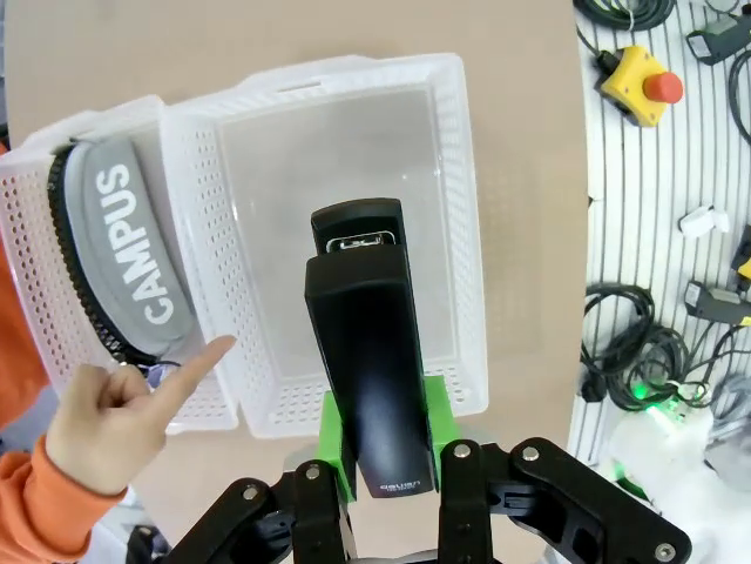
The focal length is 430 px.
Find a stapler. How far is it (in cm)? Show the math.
Pixel: (366, 366)
Edge pixels: (321, 355), (419, 342)
Size in the image = √((419 - 321)² + (355 - 342)²) = 99 px
Physical size ≈ 2.7 cm
Depth = focal length × physical size / size in the image = 430 × 2.7 / 99 = 11.7 cm
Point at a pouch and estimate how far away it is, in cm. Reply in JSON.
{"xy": [123, 253], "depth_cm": 32.7}
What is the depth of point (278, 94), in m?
0.293
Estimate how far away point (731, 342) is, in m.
0.537
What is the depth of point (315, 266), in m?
0.111
